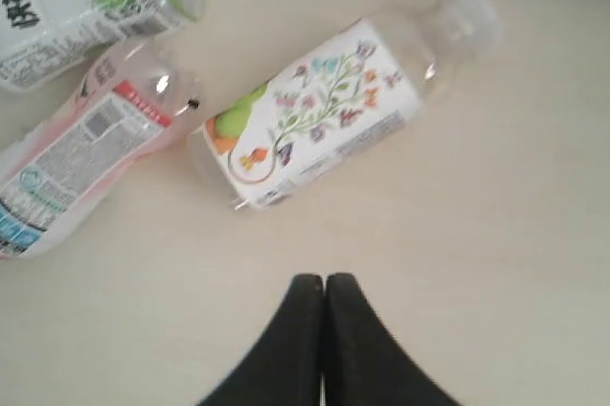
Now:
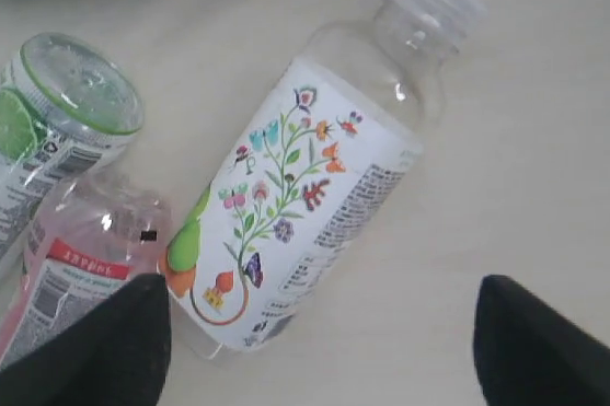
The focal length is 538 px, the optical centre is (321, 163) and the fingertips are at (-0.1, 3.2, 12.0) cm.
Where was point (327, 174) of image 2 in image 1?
[363, 106]
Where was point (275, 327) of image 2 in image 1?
[277, 199]
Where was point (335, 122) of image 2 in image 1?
[382, 74]
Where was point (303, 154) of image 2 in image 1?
[350, 88]
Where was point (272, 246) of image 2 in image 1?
[304, 142]
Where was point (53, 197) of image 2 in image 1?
[123, 47]
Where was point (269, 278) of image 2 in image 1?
[294, 162]
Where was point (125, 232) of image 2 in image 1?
[176, 94]
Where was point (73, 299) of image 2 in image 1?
[121, 129]
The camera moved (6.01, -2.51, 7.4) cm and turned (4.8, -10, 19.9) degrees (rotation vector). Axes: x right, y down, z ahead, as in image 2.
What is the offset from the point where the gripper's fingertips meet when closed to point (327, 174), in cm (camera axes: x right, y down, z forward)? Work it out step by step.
In image 1: (363, 106)
Lens distortion: small
With the camera's turn undone = (363, 106) rotated by (-4.8, 10, -19.9) degrees = (442, 122)
Parallax in x = 442 − 327 = 115 px
Pixels from centre = 442 − 321 = 121 px
Depth = (focal length × move right − pixels from centre × move ahead) / parallax = (538 × 6.01 − 121 × 7.4) / 115 = (3233.38 − 895.4) / 115 = 2337.98 / 115 = 20.3 cm
Right of the camera = (x − centre x) × depth / focal length = (327 − 321) × 20.3 / 538 = 0.2 cm
Down from the camera = (y − centre y) × depth / focal length = (174 − 163) × 20.3 / 538 = 0.4 cm
Offset = (right, down, depth) − fingertips = (0.2, 0.4, 20.3) − (-0.1, 3.2, 12.0) = (0.3, -2.8, 8.3) cm
Between the fingers? no
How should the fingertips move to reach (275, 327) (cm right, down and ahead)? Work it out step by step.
In image 1: (277, 199)
Lens distortion: small
With the camera's turn undone = (277, 199) rotated by (-4.8, 10, -19.9) degrees = (392, 241)
Parallax in x = 392 − 275 = 117 px
Pixels from centre = 392 − 321 = 71 px
Depth = (focal length × move right − pixels from centre × move ahead) / parallax = (538 × 6.01 − 71 × 7.4) / 117 = (3233.38 − 525.4) / 117 = 2707.98 / 117 = 23.1 cm
Right of the camera = (x − centre x) × depth / focal length = (275 − 321) × 23.1 / 538 = -2.0 cm
Down from the camera = (y − centre y) × depth / focal length = (327 − 163) × 23.1 / 538 = 7.0 cm
Offset = (right, down, depth) − fingertips = (-2.0, 7.0, 23.1) − (-0.1, 3.2, 12.0) = (-1.9, 3.8, 11.1) cm
Between the fingers? no
